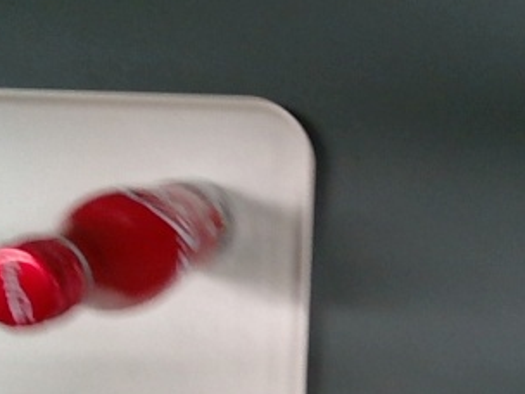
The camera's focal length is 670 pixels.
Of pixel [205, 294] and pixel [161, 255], pixel [161, 255] is higher.
